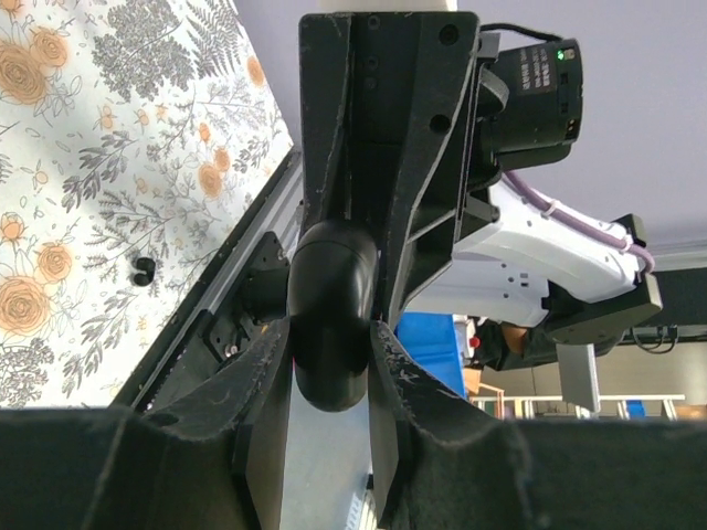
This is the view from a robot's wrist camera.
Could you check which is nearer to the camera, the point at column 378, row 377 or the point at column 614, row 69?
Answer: The point at column 378, row 377
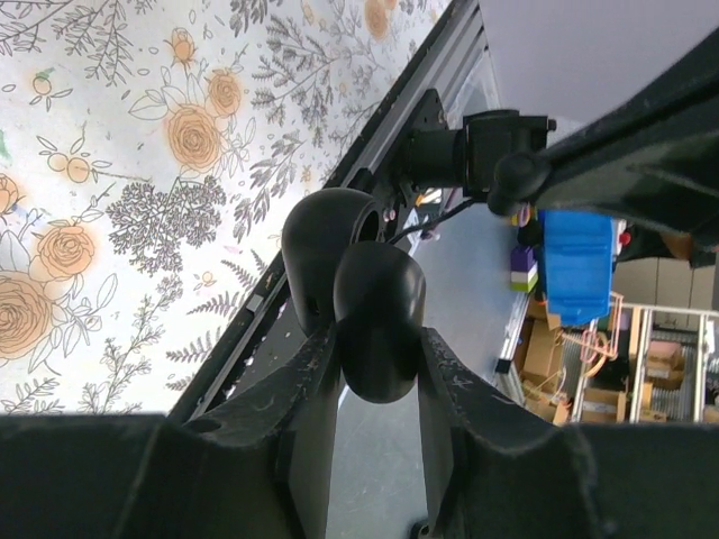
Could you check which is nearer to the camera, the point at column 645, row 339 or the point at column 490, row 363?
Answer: The point at column 490, row 363
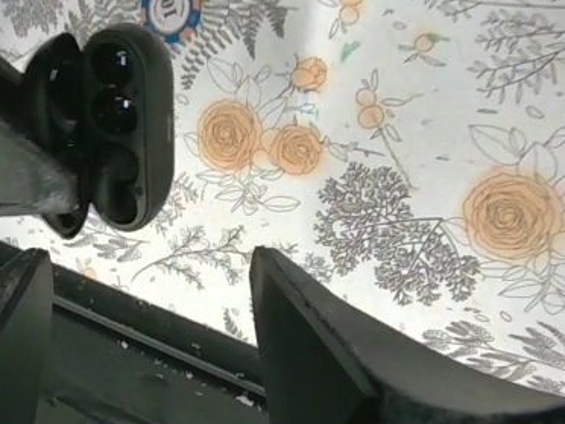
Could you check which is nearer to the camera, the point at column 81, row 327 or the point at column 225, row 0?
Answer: The point at column 225, row 0
